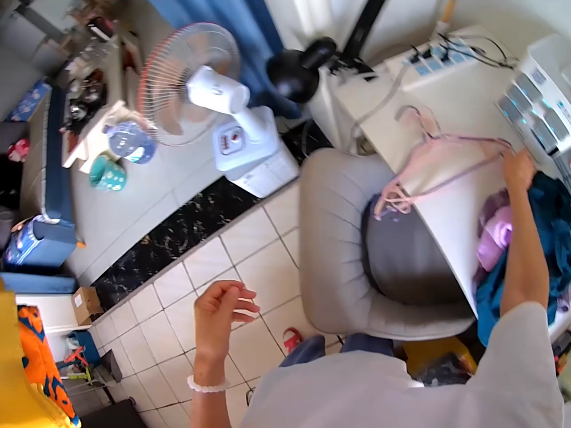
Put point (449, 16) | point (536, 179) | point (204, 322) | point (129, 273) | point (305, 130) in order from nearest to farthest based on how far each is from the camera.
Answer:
point (204, 322) < point (536, 179) < point (449, 16) < point (305, 130) < point (129, 273)

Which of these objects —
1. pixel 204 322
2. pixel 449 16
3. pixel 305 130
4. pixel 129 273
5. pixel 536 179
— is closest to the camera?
pixel 204 322

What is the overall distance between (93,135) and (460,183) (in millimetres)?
1945

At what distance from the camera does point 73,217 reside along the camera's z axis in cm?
175.2

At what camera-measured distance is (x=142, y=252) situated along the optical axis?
5.305 feet

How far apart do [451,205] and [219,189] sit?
1260 mm

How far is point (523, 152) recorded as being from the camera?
389mm

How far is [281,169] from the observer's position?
3.994 ft

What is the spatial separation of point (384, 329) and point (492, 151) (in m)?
0.549

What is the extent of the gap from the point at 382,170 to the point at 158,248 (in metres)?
1.398

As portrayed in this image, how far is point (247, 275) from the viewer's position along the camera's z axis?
4.664 feet

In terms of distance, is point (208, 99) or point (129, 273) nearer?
point (208, 99)

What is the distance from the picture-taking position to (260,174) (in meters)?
1.183

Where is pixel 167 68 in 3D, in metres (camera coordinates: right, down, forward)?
(-0.329, -0.389, 0.613)

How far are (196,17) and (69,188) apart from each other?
181.8 centimetres

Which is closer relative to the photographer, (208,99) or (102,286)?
(208,99)

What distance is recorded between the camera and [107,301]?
1.681m

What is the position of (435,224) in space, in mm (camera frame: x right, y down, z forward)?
(321, 24, 521)

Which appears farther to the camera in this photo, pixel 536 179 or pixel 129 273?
pixel 129 273

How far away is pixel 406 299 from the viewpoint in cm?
78.7

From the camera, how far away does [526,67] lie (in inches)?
13.14

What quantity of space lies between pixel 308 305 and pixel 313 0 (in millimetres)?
670

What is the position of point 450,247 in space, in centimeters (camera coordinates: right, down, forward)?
(35.5, 7.3, 50.8)
